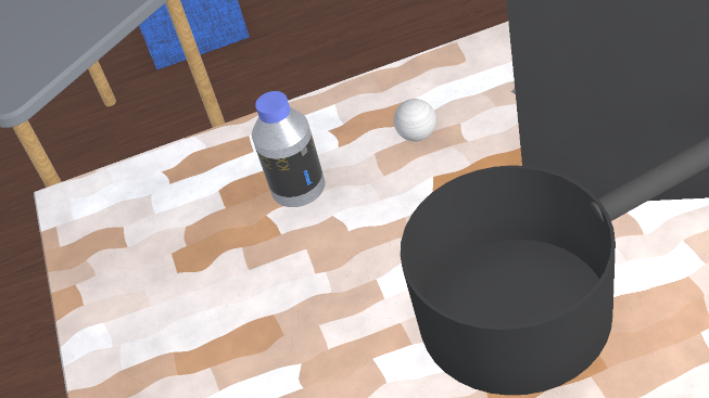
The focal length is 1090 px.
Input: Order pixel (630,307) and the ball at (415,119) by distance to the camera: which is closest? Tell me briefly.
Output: pixel (630,307)
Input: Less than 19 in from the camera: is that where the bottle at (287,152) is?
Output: no
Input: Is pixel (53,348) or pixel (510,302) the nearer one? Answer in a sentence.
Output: The closer one is pixel (510,302).
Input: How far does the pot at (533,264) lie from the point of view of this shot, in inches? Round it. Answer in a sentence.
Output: Its depth is about 38 in.
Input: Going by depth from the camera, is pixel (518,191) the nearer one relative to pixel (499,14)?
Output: yes
